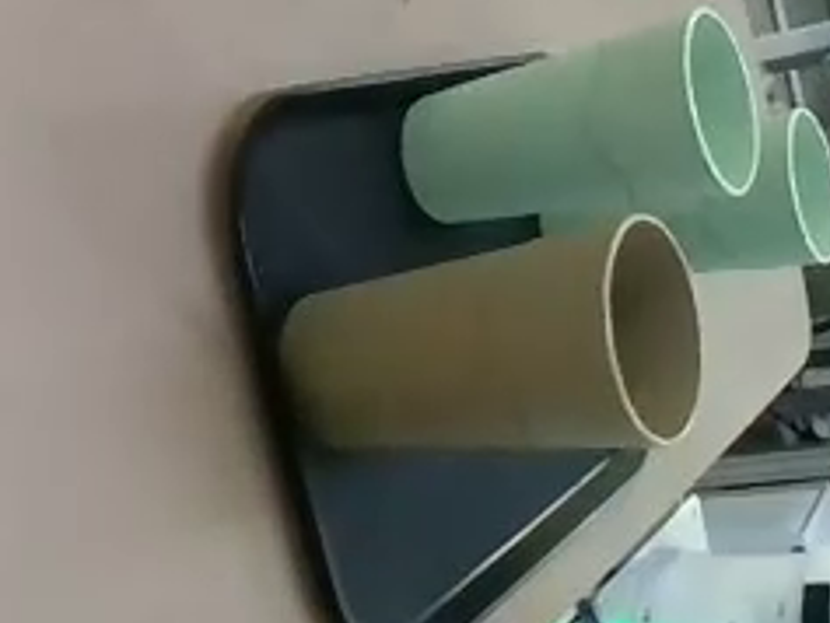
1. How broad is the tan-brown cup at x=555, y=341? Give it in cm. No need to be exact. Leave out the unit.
7
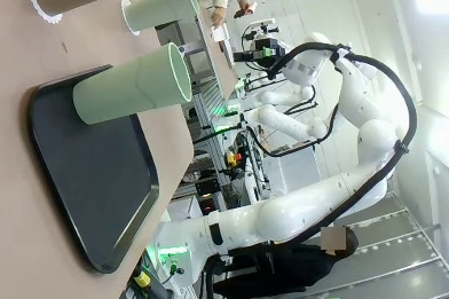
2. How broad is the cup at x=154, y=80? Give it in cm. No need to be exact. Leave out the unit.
7
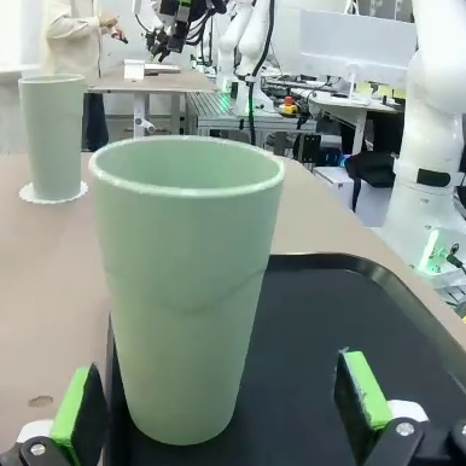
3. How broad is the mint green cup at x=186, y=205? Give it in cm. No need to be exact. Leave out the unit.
7
